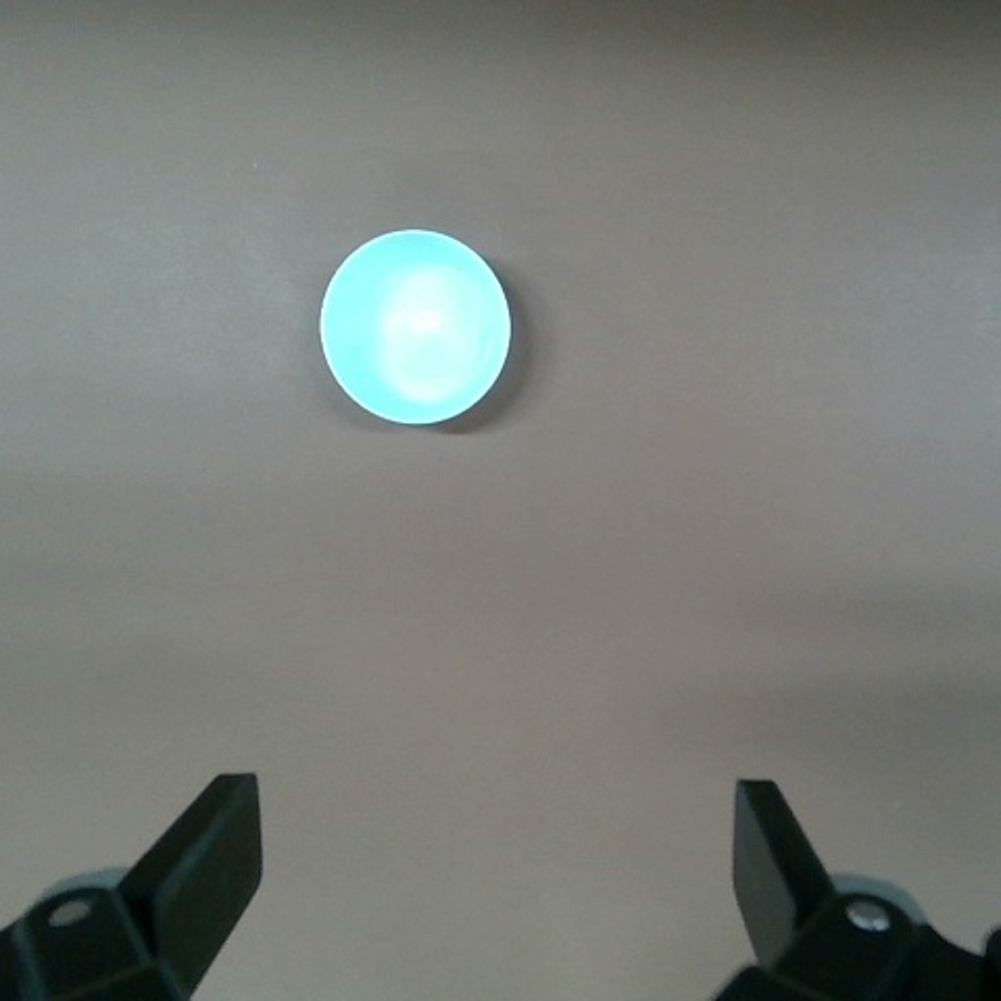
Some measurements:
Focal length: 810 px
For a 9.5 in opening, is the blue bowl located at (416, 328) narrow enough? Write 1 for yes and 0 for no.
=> 1
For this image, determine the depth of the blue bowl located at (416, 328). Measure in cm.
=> About 55.0 cm from the camera.
